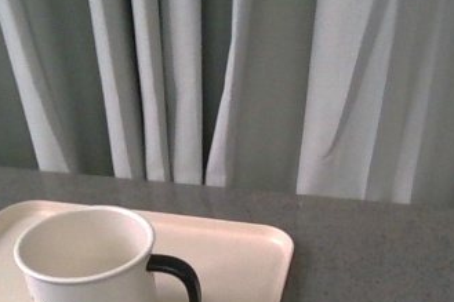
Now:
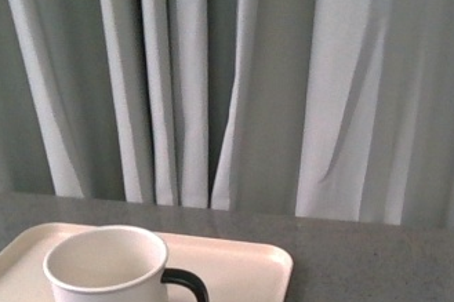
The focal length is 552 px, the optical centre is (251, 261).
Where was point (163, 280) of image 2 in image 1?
[149, 268]
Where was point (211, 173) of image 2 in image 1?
[206, 148]
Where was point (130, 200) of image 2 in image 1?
[118, 176]
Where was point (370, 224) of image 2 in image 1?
[377, 202]
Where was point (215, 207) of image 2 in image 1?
[210, 183]
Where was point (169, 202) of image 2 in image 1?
[160, 177]
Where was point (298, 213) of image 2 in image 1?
[300, 190]
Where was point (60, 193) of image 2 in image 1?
[43, 168]
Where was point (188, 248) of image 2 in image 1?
[179, 229]
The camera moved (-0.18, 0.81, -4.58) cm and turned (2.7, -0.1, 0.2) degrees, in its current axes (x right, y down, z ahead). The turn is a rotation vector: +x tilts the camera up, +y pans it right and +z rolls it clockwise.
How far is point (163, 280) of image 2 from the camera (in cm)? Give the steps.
In image 1: (149, 268)
Lens distortion: small
Corrected for the turn = (149, 268) rotated by (-2.7, 0.1, -0.2) degrees = (150, 294)
Parallax in y = 294 − 280 = 14 px
Pixels from centre = 294 − 261 = 33 px
Depth = (focal length × move down − pixels from centre × move ahead) / parallax = (552 × 0.81 − 33 × (-4.58)) / 14 = (447.12 − (-151.14)) / 14 = 598.26 / 14 = 42.7 cm
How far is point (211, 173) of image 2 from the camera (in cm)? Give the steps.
In image 1: (206, 148)
Lens distortion: small
Corrected for the turn = (206, 148) rotated by (-2.7, 0.1, -0.2) degrees = (207, 175)
Parallax in x = 207 − 211 = -4 px, too small to triangulate
Estimated depth ≈ 67.6 cm
